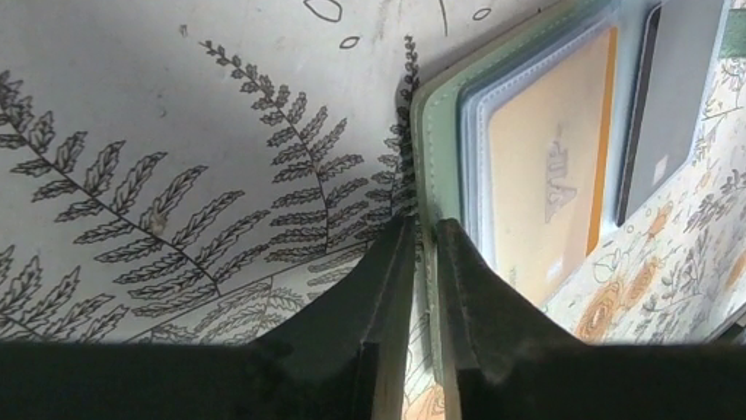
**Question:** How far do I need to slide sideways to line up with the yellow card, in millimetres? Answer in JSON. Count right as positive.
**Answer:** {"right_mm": 31}

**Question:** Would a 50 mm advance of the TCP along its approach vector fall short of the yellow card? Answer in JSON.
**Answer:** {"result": false}

